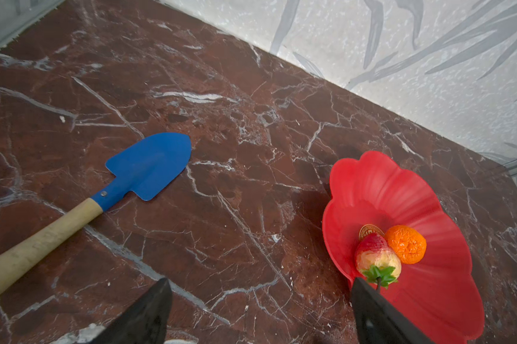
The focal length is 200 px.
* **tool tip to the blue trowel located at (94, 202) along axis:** 98 millimeters
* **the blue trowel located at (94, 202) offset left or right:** 155 millimeters left
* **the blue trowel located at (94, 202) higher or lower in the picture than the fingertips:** higher
